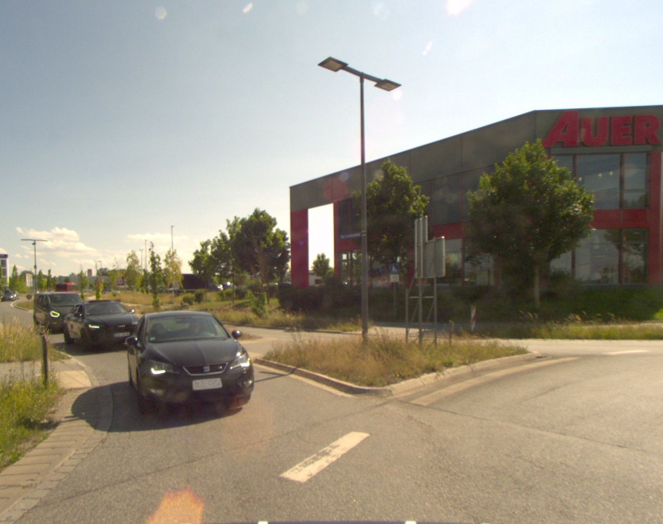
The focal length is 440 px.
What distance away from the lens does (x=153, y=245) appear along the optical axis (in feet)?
119

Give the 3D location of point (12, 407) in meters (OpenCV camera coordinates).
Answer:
(-4.68, 2.10, 5.55)

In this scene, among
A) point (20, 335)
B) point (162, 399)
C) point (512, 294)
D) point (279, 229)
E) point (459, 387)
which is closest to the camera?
point (162, 399)

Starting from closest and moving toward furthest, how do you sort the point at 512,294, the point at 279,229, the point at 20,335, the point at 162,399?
the point at 162,399 < the point at 20,335 < the point at 512,294 < the point at 279,229

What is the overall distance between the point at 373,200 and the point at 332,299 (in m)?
7.44

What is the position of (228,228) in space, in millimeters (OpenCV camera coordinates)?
(-9956, -3145, 40388)

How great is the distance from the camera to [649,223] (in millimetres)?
29567

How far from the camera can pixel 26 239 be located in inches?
1586

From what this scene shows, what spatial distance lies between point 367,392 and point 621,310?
66.4 ft

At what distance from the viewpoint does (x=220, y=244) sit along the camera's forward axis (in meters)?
39.2

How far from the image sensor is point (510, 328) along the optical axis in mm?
18221

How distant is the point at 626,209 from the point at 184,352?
30.8m

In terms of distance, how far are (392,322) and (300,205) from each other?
22751 mm

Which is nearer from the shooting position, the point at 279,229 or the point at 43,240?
the point at 279,229

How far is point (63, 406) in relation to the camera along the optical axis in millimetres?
6747

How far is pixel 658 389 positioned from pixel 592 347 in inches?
259

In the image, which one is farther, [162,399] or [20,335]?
[20,335]

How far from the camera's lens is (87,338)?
12.9 meters

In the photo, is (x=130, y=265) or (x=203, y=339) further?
(x=130, y=265)

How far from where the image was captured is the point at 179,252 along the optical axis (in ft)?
166

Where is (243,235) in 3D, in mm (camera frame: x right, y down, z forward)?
(-7673, -2153, 36262)

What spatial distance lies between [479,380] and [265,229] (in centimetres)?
2740

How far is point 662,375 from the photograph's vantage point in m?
9.36
